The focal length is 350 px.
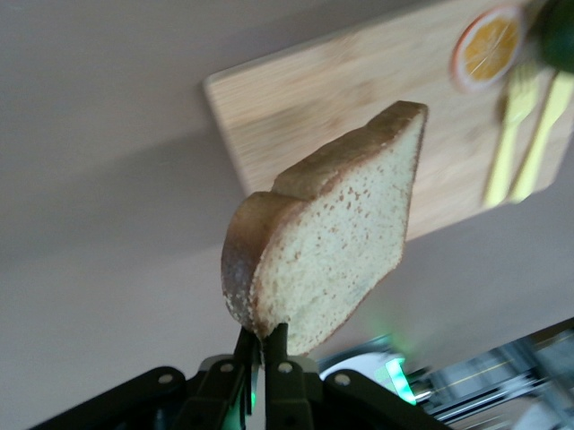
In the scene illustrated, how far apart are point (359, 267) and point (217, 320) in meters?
0.27

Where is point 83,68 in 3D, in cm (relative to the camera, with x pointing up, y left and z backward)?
(9.3, 12.9, -21.5)

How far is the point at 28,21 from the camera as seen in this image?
0.19 meters

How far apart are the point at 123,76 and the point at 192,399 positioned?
0.21 meters

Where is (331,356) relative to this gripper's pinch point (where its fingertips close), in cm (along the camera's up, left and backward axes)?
(-16.4, -7.8, -38.9)

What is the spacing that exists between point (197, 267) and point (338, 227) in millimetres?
229

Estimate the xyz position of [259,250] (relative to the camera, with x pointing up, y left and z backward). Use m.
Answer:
(-0.012, 0.011, -0.127)

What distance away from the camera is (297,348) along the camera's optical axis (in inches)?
6.60

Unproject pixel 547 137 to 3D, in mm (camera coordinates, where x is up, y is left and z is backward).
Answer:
(80, -260, -345)

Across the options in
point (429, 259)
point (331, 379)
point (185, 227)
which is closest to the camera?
point (331, 379)

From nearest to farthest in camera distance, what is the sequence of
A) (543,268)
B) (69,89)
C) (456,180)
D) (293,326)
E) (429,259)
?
1. (293,326)
2. (69,89)
3. (456,180)
4. (429,259)
5. (543,268)

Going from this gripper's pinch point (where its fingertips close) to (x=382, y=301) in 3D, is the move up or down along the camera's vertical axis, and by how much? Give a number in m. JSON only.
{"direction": "down", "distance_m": 0.059}

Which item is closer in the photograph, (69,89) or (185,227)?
(69,89)

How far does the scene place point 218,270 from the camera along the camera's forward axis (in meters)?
0.36

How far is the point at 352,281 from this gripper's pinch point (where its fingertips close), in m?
0.06

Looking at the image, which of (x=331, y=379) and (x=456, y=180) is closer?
(x=331, y=379)

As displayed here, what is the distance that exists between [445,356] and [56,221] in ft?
2.27

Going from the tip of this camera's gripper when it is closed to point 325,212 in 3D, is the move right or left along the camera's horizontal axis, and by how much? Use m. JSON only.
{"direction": "right", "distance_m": 0.026}

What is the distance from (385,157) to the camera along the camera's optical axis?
0.560 feet

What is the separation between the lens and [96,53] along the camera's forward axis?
21.2cm

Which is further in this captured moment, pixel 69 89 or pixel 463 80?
pixel 463 80

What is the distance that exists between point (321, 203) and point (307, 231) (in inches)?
0.51

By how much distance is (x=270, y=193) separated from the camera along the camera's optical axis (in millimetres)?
147

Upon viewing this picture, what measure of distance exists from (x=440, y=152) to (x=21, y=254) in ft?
1.24

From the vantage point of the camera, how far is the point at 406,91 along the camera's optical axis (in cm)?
27.0

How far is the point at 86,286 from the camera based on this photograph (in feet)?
1.08

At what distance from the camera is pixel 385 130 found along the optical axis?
0.578 feet
